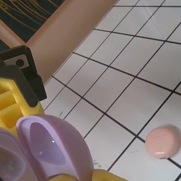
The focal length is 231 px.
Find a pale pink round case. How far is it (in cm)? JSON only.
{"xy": [162, 142], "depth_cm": 33.5}
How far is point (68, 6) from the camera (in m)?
0.744
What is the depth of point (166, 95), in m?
0.402
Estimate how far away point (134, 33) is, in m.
0.574
